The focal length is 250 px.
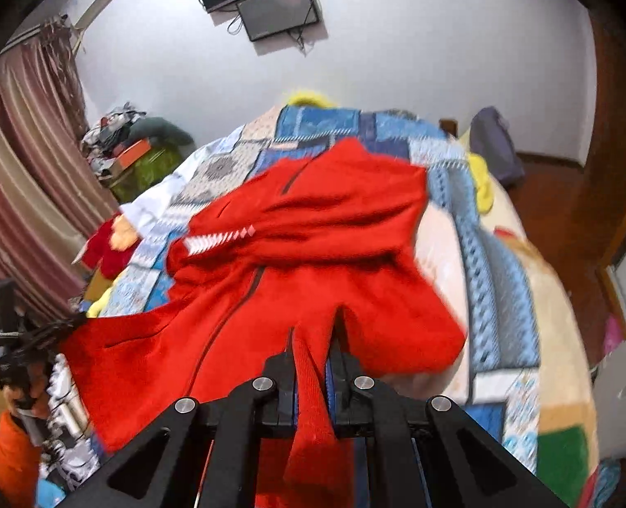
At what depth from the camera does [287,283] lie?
317 millimetres

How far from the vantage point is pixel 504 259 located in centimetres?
24.1

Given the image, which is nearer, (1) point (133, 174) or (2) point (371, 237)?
(2) point (371, 237)

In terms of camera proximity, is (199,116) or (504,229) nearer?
(504,229)

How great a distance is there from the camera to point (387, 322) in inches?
9.19

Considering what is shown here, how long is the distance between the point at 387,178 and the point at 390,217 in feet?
0.273

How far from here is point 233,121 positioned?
146.7 cm

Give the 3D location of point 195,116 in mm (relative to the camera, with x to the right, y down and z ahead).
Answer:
(-809, -970, 1435)

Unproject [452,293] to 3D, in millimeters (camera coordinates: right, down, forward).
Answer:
(150, 41, 240)

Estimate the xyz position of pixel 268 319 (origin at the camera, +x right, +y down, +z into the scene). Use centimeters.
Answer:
(-4.8, 7.0, 26.1)

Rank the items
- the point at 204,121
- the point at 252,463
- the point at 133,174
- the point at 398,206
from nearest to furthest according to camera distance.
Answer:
the point at 252,463 < the point at 398,206 < the point at 133,174 < the point at 204,121

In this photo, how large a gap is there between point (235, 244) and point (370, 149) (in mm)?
370

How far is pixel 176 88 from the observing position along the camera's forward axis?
49.74 inches

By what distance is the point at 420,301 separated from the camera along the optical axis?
23.7cm

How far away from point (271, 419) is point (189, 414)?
0.026 metres

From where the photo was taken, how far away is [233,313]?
0.943ft

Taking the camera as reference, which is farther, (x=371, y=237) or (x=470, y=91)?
(x=470, y=91)

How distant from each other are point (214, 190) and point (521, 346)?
70.9cm

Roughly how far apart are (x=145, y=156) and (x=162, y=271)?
133.7cm

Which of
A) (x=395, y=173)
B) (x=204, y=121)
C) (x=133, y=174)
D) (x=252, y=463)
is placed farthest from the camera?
(x=204, y=121)

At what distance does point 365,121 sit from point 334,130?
0.095 m

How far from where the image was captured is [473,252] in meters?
0.258

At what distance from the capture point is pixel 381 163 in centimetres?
38.6
